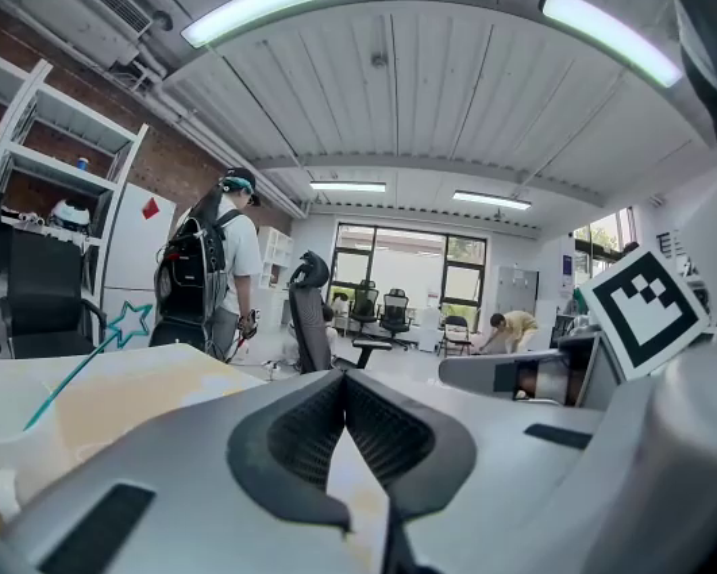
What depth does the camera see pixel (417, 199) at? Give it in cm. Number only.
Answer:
361.6
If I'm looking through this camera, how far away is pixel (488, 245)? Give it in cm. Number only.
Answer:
399.6
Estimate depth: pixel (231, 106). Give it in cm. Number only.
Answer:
156.3
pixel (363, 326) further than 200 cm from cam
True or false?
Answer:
True.
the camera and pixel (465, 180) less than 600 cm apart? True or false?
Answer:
True.
